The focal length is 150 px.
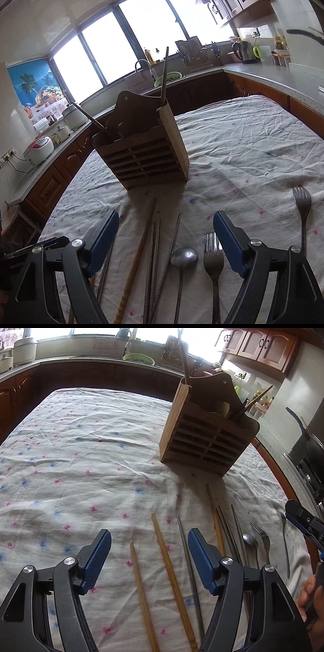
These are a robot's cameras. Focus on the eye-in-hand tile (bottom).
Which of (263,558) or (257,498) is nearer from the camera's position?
(263,558)

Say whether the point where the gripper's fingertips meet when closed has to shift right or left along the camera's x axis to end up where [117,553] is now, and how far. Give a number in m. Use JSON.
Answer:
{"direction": "left", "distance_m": 0.035}

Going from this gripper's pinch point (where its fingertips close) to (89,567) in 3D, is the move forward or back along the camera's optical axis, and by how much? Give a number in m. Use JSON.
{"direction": "back", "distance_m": 0.061}

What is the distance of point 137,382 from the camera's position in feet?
3.49

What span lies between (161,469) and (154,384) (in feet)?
3.98

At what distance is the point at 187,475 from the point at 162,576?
0.569ft

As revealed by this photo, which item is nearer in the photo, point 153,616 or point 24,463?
point 153,616

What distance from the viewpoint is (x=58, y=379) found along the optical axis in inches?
32.87

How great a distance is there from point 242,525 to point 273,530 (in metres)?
0.12

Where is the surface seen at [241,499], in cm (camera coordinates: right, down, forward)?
(16.5, 1.9, 28.7)

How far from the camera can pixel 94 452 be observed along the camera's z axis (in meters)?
0.23

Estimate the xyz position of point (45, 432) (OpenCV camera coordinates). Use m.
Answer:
(-0.223, -0.114, 0.218)

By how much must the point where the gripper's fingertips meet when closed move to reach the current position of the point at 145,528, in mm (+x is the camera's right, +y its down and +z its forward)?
(-8, 10, 49)

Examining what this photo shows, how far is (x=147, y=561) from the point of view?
0.15 meters

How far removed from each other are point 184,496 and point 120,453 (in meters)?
0.12

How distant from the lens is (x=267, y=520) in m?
0.28

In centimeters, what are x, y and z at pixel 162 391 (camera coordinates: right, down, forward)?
(1.7, -86.5, 116.8)

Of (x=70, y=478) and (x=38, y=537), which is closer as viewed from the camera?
(x=38, y=537)

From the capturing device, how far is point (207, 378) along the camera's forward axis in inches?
8.10

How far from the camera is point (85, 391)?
0.38 meters

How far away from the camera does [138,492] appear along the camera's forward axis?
0.686 feet

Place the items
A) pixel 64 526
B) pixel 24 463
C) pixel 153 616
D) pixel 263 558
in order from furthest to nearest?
pixel 263 558
pixel 24 463
pixel 64 526
pixel 153 616

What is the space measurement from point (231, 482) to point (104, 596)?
304 millimetres

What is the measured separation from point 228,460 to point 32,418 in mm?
442

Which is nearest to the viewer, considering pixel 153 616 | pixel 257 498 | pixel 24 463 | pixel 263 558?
pixel 153 616

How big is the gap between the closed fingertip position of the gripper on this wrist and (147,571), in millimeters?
54

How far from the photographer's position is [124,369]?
945mm
